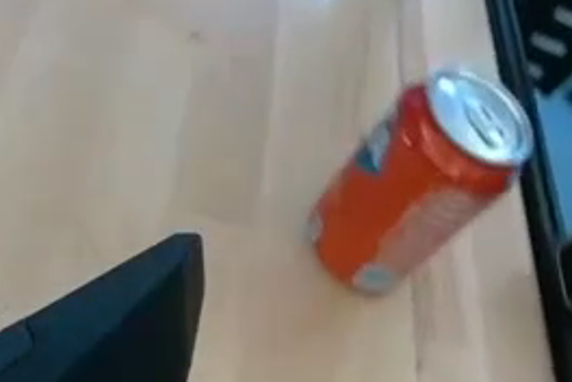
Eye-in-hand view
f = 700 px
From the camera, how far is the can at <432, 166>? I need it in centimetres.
30.0
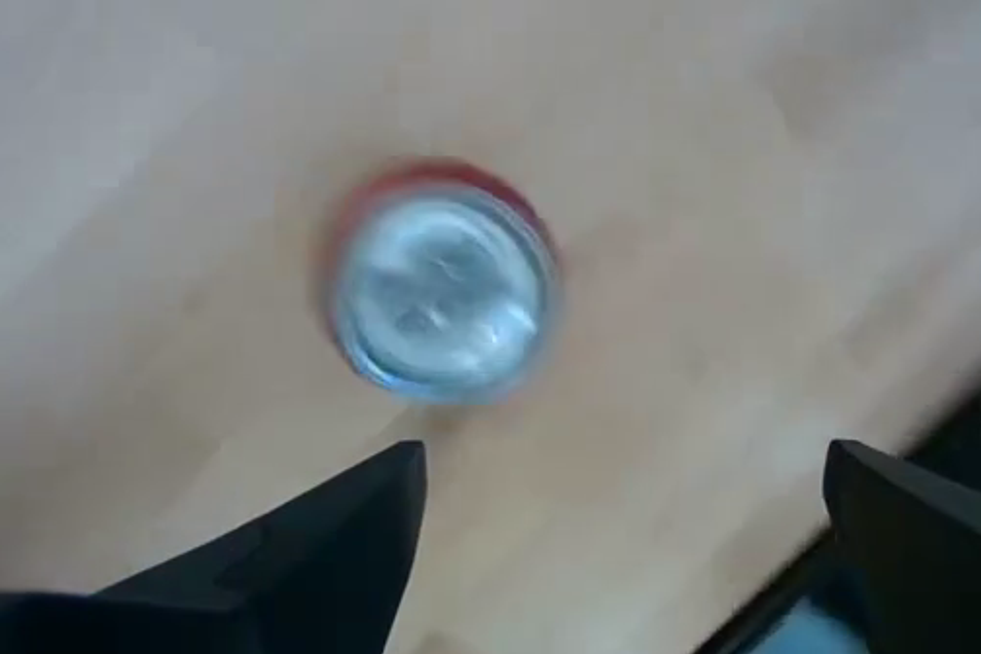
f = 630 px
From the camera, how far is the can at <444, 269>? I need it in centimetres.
27.0
